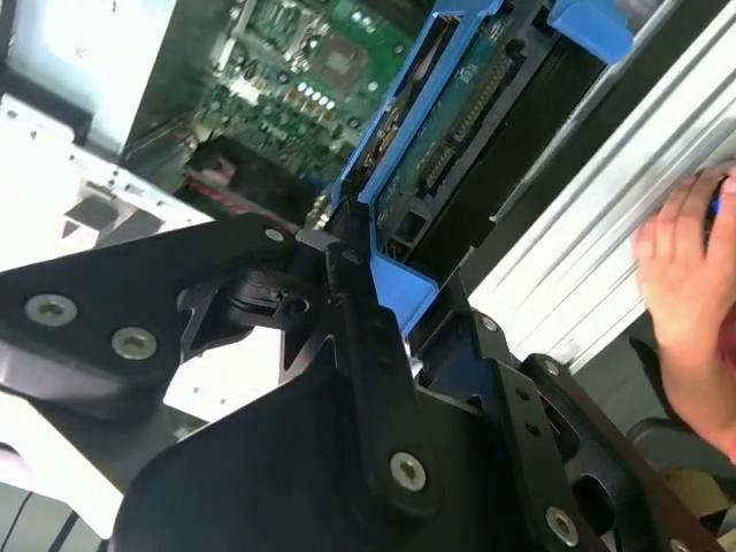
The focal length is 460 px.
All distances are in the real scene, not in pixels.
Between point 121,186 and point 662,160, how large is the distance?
49.5 cm

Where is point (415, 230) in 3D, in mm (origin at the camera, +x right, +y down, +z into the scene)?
(14, -12, 129)

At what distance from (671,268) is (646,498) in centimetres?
47.6

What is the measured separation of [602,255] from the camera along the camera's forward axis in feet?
1.694

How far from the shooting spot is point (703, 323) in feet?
1.606

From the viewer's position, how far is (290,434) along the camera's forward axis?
0.069 meters

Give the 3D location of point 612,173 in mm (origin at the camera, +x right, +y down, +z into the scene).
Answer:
(254, -104, 467)

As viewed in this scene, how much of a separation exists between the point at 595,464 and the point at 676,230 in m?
0.458

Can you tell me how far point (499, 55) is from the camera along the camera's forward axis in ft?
0.357

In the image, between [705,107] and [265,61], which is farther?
[705,107]

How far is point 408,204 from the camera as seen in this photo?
127 mm

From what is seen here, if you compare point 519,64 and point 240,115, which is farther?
point 240,115

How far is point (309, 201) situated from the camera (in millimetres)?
394

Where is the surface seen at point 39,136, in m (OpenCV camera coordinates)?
(-0.208, -0.088, 0.287)

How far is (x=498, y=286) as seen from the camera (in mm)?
540

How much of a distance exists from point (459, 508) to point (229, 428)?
3.6 centimetres

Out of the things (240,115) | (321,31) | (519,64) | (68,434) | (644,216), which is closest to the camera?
(68,434)

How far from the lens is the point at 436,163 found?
12.2cm

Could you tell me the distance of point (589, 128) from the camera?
27.5 cm

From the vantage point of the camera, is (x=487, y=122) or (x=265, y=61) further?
(x=265, y=61)

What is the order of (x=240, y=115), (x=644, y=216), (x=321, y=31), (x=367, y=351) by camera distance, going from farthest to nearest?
(x=644, y=216) > (x=240, y=115) > (x=321, y=31) > (x=367, y=351)

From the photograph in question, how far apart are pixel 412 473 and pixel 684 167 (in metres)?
0.530

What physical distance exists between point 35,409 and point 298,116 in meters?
0.403
